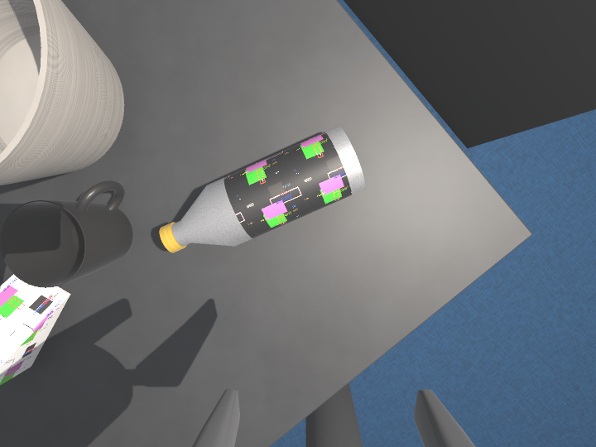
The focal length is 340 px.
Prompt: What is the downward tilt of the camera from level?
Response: 85°

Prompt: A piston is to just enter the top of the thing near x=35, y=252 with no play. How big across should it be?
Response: 0.078 meters

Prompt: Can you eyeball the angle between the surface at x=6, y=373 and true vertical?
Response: 0°

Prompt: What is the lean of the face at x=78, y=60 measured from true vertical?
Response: 10°

